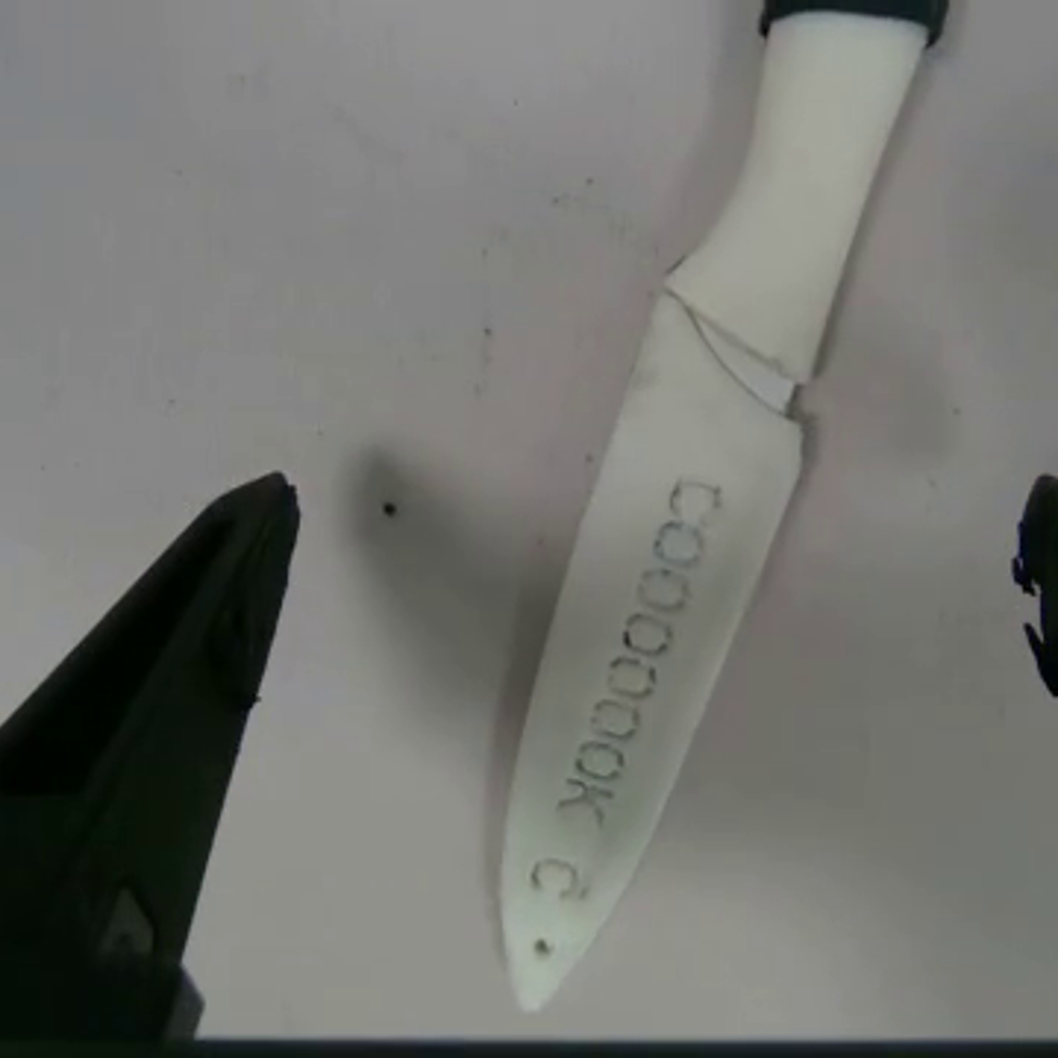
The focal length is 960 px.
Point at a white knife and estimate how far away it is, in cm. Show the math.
Pixel: (700, 468)
Edges: (605, 461), (778, 519)
Apparent size = √((778 - 605)² + (519 - 461)²) = 182 px
Physical size ≈ 2.5 cm
Distance = focal length · physical size / apparent size = 960 · 2.5 / 182 = 13.2 cm
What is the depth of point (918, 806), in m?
0.142
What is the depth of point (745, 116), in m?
0.122
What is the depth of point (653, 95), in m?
0.121
